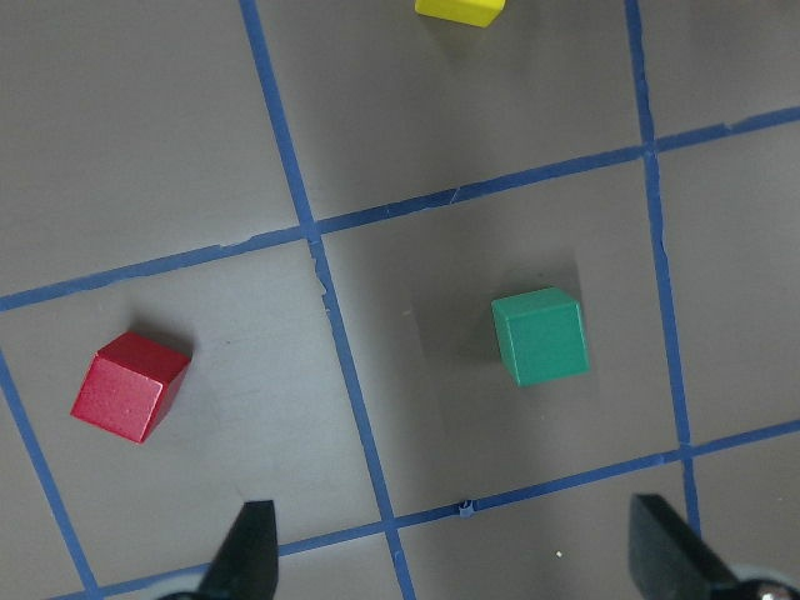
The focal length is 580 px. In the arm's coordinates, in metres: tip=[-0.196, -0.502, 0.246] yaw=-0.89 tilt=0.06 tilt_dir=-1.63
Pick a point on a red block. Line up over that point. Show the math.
Red block: pixel (134, 375)
Spot straight below the gripper: (407, 326)
Offset right in the picture ~ -0.178 m
Offset up in the picture ~ -0.018 m
Picture right, in the arm's axes = (cos(yaw), sin(yaw)) = (cos(-0.89), sin(-0.89)) = (0.629, -0.777)
Picture up, in the arm's axes = (-sin(yaw), cos(yaw)) = (0.777, 0.629)
Move = offset right * picture right + offset up * picture up = -0.178 * (0.629, -0.777) + (-0.018) * (0.777, 0.629) = (-0.126, 0.127) m
Target = tip + move = (-0.196, -0.502) + (-0.126, 0.127) = (-0.322, -0.375) m
Distance to move = sqrt((-0.126)**2 + 0.127**2) = 0.179 m
Lined up before the move (within 0.02 m)? 0.179 >= 0.02, so no
